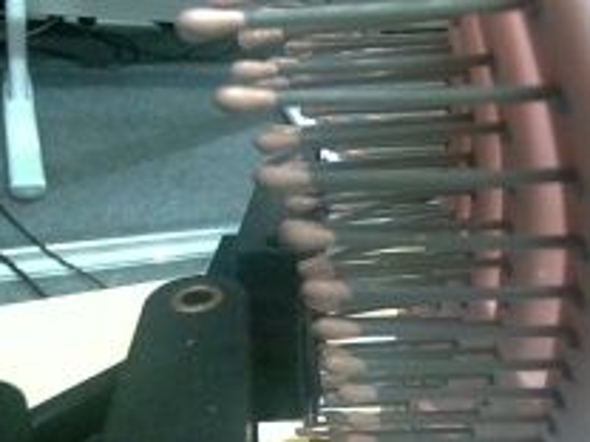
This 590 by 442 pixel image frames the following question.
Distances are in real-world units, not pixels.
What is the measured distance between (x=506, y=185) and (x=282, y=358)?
1.68 inches

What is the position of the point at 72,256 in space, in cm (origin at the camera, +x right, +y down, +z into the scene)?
(-42.9, 6.7, 123.6)

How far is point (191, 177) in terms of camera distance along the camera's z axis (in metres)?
1.50

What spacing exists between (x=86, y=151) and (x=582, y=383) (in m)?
1.53

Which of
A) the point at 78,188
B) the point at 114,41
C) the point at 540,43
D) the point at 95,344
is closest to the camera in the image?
the point at 540,43

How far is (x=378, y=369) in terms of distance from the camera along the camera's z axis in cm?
7.3

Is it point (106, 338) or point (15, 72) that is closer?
point (106, 338)

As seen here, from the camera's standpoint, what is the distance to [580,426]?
0.07 meters

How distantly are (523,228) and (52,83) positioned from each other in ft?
5.87

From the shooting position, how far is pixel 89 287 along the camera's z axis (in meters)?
1.19

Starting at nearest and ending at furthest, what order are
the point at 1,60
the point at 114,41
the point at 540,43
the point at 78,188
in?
the point at 540,43, the point at 78,188, the point at 1,60, the point at 114,41

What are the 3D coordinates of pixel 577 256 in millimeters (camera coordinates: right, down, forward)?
(26, 3, 55)

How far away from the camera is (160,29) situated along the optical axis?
2.05 metres

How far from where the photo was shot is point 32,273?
1.19 m

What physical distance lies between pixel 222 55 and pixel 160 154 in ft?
2.04

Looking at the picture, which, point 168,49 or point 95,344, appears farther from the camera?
point 168,49

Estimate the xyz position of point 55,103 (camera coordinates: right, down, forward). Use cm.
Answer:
(-60.9, -30.4, 160.4)

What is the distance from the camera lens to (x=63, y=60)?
1770 mm

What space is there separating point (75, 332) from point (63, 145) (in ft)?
3.92

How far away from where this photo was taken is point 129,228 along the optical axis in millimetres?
1332

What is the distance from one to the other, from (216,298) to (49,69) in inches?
71.62

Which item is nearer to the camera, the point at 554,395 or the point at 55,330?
the point at 554,395

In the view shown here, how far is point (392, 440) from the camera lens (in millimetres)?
80
